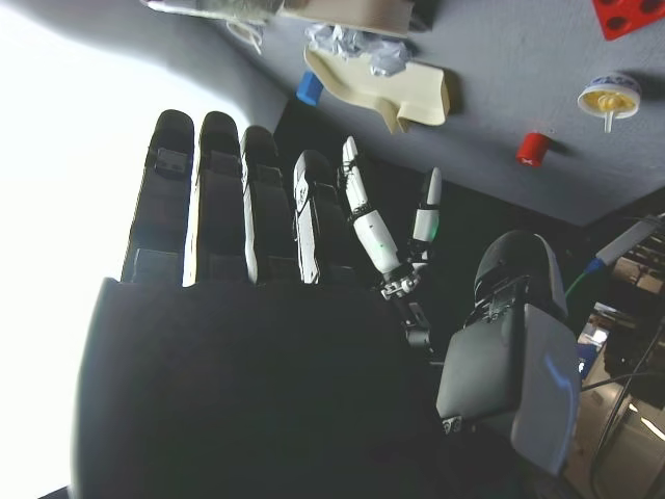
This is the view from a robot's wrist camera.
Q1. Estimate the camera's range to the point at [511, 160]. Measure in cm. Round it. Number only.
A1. 52

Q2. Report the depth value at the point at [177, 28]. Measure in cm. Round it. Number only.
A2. 41

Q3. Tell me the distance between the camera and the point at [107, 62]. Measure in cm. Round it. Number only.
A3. 37

